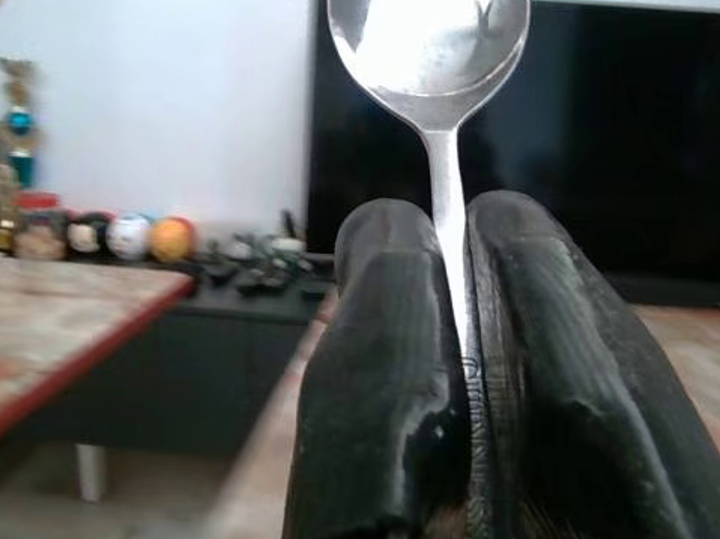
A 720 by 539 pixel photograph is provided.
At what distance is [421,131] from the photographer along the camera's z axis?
11.2 centimetres

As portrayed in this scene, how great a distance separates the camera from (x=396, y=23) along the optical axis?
114 mm

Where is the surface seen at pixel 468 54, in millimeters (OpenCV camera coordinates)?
(21, -41, 114)

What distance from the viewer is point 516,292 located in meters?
0.070

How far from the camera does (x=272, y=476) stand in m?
0.409

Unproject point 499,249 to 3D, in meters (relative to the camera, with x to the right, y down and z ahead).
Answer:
(0.018, -0.002, 0.078)

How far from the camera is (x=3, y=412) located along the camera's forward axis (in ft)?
1.632

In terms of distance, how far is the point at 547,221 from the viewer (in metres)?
0.085

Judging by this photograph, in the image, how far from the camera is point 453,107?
0.368 ft

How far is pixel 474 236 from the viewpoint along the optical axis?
0.290 feet

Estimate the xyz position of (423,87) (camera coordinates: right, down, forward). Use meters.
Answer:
(0.012, -0.034, 0.114)

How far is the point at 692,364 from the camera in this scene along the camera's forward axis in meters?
0.670
